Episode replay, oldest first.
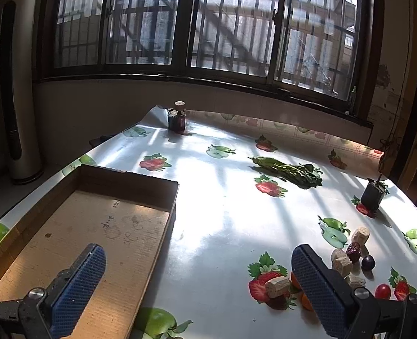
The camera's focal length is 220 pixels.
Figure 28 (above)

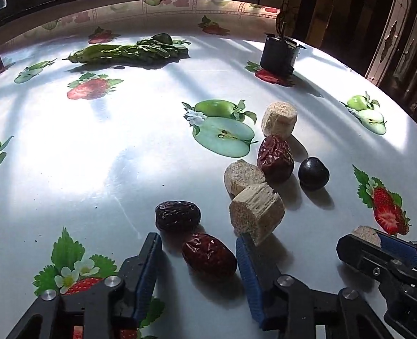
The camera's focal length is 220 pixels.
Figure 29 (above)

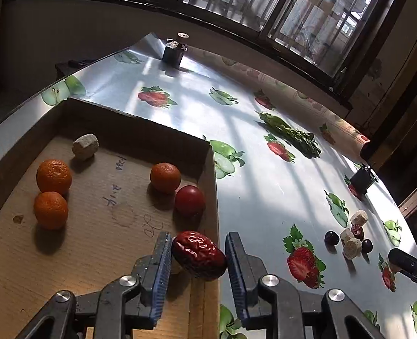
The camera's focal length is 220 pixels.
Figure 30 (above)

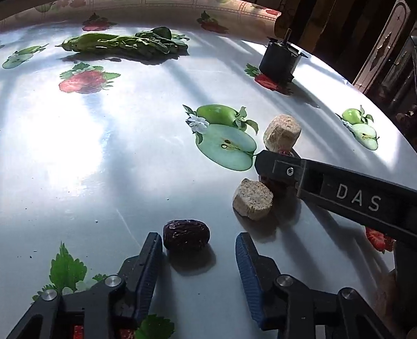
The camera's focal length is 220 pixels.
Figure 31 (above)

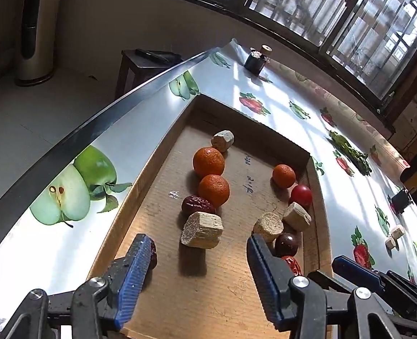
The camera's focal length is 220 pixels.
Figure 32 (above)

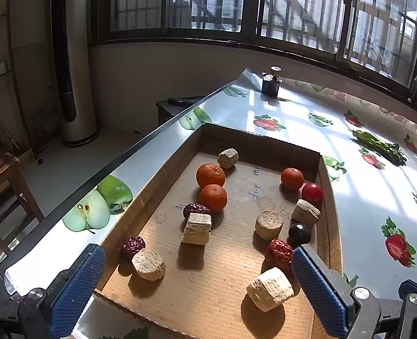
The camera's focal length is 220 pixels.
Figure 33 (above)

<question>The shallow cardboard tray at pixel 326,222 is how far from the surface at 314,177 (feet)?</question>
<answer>Roughly 0.4 ft</answer>
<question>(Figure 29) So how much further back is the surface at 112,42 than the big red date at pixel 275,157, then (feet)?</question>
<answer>Roughly 0.7 ft</answer>
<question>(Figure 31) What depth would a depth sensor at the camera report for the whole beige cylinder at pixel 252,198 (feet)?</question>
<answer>Roughly 0.5 ft</answer>
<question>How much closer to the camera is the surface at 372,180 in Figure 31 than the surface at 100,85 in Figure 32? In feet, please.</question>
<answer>4.8 ft</answer>
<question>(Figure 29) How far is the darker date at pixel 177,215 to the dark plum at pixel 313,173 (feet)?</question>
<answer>Roughly 0.4 ft</answer>
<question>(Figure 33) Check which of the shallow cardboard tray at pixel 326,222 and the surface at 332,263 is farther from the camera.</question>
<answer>The shallow cardboard tray at pixel 326,222</answer>
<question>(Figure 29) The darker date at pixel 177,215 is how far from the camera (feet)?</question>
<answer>Roughly 0.4 ft</answer>
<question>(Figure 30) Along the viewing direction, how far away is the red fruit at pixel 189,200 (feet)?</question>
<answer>Roughly 0.7 ft</answer>
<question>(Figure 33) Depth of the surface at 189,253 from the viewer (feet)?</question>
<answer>Roughly 0.7 ft</answer>
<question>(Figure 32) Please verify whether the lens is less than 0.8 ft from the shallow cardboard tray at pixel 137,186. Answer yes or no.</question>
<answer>Yes</answer>
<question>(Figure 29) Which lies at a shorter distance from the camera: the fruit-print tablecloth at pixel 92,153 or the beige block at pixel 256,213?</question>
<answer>The beige block</answer>
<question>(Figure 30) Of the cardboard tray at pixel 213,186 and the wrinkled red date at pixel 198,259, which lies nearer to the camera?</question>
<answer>The wrinkled red date</answer>
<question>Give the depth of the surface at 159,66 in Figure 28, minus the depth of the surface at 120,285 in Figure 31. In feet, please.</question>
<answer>4.5 ft</answer>
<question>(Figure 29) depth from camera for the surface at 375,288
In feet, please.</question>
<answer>Roughly 0.4 ft</answer>
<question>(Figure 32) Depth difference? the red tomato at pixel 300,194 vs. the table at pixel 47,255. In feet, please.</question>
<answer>Roughly 0.5 ft</answer>
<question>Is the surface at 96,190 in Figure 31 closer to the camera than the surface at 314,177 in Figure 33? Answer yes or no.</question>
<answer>Yes</answer>
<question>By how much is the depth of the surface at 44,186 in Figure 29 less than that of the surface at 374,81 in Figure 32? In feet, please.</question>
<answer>3.3 ft</answer>
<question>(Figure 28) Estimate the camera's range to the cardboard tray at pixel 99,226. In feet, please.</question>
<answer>Roughly 1.0 ft</answer>
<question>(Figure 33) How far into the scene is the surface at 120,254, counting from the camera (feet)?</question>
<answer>Roughly 0.6 ft</answer>
